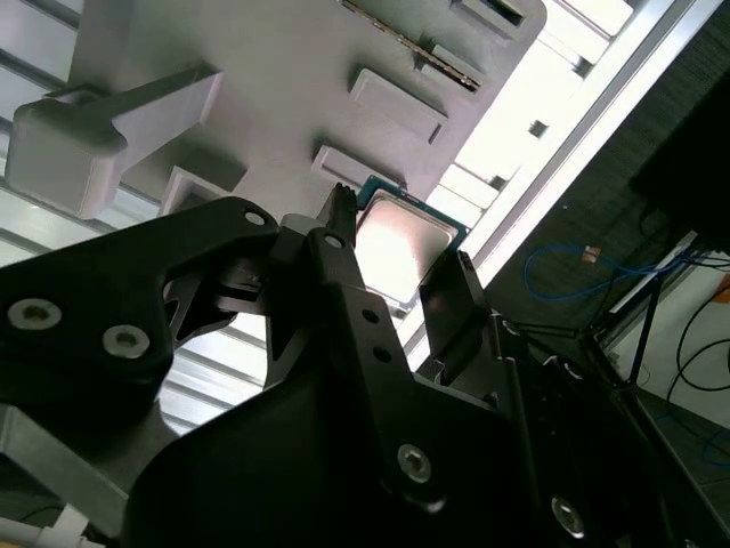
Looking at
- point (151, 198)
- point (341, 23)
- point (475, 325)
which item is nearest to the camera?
point (475, 325)

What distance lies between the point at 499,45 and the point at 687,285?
47.70 inches

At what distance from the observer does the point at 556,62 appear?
10.04 inches

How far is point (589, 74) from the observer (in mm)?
258

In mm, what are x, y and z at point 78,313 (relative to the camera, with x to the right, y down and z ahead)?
(-43, 6, 66)

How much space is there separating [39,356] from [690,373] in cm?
165.9

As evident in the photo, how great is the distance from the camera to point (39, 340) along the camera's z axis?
0.060 m

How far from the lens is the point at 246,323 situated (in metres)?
0.350

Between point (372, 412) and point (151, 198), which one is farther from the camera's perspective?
point (151, 198)

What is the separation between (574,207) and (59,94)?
1.214 metres

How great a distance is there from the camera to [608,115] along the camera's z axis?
0.269m

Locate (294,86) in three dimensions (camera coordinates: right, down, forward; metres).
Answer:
(-0.039, -0.105, 0.256)

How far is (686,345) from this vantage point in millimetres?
1275

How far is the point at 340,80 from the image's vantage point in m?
0.254

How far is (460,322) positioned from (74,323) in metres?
0.096

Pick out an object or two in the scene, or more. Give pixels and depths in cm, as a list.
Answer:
- cpu (402,242): 14.8 cm
- grey fixture tray (286,69): 25.1 cm

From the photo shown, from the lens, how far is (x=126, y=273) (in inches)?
3.04

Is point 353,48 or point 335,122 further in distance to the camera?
point 335,122
